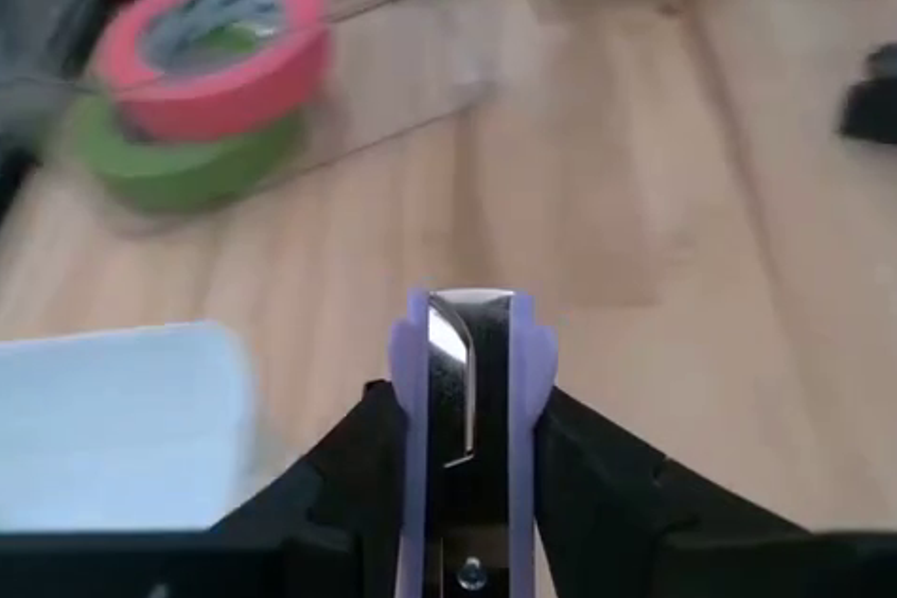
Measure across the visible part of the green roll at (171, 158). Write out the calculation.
Actual size: about 10.2 cm
Edges: (74, 151), (276, 166)
Size in pixels = sqrt((276 - 74)^2 + (166 - 151)^2) = 203 px
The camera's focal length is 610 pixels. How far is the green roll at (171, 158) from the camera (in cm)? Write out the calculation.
Distance from the camera = focal length * actual size / size in pixels = 610 * 10.2 / 203 = 30.7 cm
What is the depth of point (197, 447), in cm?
24.7
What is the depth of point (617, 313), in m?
0.263
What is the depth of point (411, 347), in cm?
9.9
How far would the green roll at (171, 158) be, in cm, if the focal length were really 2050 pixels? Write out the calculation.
Distance from the camera = focal length * actual size / size in pixels = 2050 * 10.2 / 203 = 103.0 cm
